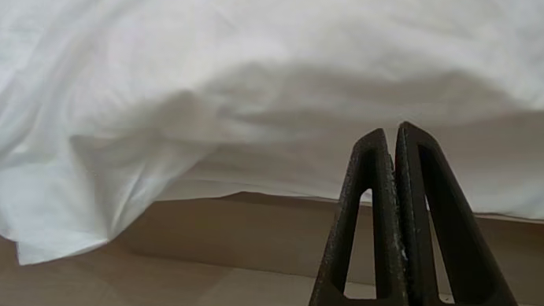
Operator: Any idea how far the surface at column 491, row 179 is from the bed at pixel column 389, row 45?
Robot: Approximately 11 inches
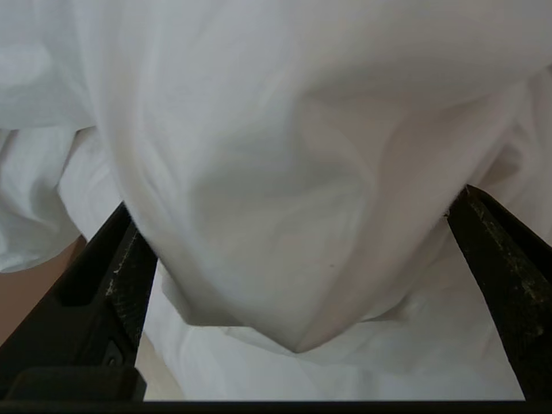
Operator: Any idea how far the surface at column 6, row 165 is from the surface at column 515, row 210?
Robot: Approximately 25 inches
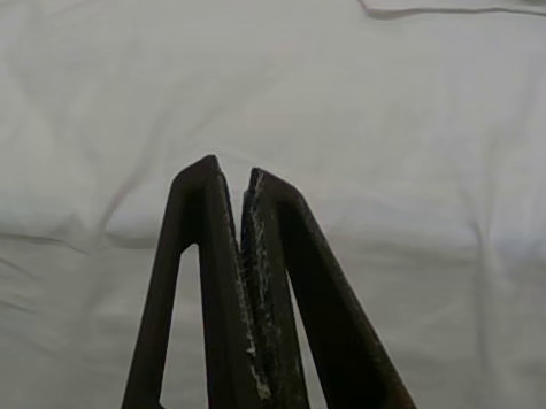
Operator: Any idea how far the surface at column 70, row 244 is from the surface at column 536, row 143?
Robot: Approximately 8 inches
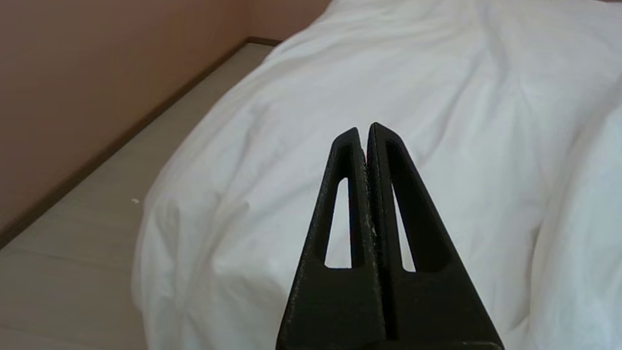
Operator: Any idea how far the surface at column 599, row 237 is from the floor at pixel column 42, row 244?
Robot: Approximately 50 inches
